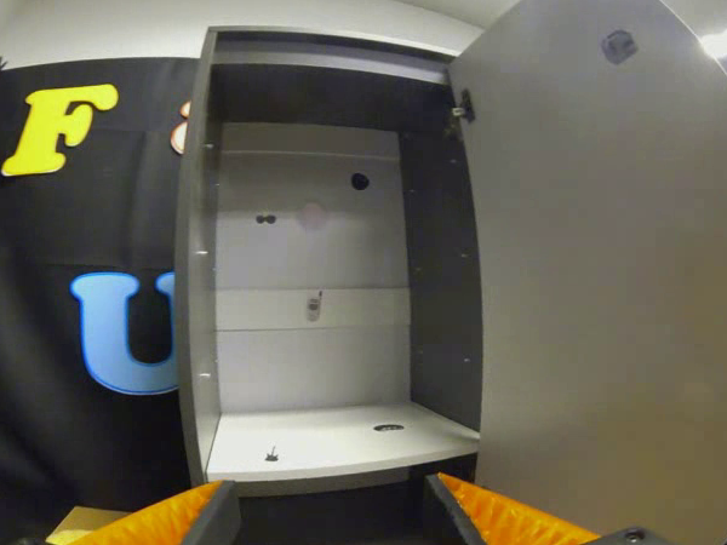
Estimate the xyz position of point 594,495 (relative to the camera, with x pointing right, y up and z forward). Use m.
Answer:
(0.219, -0.221, 0.251)

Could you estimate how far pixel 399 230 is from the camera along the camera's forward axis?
2.381 ft

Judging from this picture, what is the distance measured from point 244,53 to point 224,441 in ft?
1.894

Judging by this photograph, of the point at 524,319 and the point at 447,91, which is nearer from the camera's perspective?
the point at 524,319

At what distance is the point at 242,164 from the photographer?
653 mm

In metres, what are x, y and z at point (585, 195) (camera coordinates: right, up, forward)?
(0.200, 0.081, 0.302)

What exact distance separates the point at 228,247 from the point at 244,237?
33mm

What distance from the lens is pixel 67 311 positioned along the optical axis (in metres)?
0.617

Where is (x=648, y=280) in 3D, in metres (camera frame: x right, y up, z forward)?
(0.222, -0.002, 0.241)

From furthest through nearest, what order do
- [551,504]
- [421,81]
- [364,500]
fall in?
1. [364,500]
2. [421,81]
3. [551,504]

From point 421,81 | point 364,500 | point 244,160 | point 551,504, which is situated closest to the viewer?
point 551,504

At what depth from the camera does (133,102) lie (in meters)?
0.742

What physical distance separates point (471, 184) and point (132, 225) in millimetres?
661

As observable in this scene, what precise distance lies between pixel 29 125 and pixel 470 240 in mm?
1017

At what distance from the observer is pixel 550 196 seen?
1.131ft

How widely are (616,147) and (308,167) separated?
0.540 metres

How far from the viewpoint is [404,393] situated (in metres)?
0.679

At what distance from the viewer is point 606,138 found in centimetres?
26.9

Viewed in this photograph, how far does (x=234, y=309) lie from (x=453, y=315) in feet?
1.140

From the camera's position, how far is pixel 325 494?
0.583m

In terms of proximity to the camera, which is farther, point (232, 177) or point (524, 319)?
point (232, 177)

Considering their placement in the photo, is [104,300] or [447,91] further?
[104,300]

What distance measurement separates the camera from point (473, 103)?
44.9 cm
